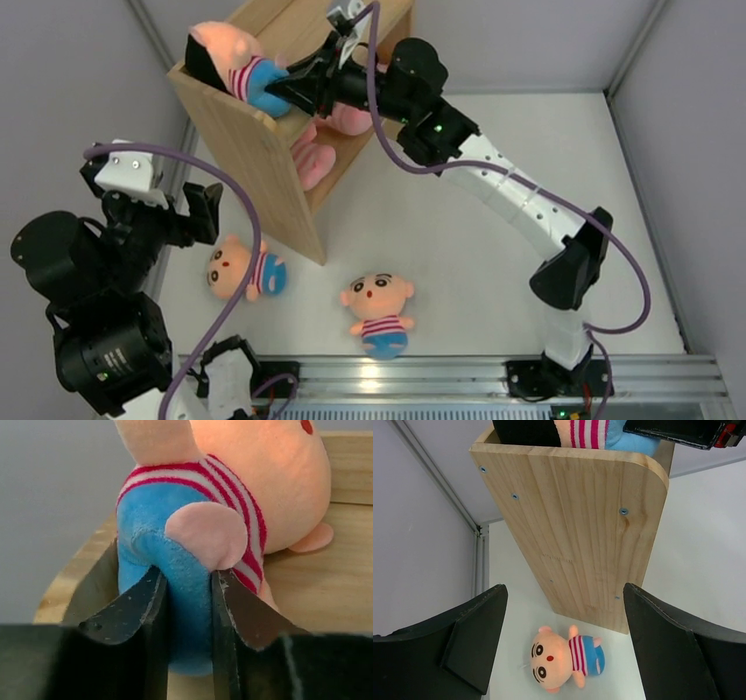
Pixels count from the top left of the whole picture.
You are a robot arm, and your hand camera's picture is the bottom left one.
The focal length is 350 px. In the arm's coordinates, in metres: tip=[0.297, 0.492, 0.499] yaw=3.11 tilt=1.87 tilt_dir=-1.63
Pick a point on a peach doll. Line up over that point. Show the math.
Peach doll: pixel (229, 462)
Spot straight below the gripper: (192, 559)
Offset right in the picture ≈ 0.019 m
Offset up in the picture ≈ 0.033 m
Picture right, in the arm's axes = (cos(yaw), sin(yaw)) = (cos(3.11), sin(3.11)) = (-1.000, 0.032)
Picture up, in the arm's axes = (-sin(yaw), cos(yaw)) = (-0.032, -1.000)
Move = offset right × picture right + offset up × picture up = 0.019 × (-1.000, 0.032) + 0.033 × (-0.032, -1.000) = (-0.020, -0.032) m
New position = tip + move = (0.297, 0.492) + (-0.020, -0.032) = (0.277, 0.460) m
Length of the move = √((-0.020)² + (-0.032)²) = 0.038 m
Lined up before the move (within 0.02 m)? 0.038 ≥ 0.02, so no
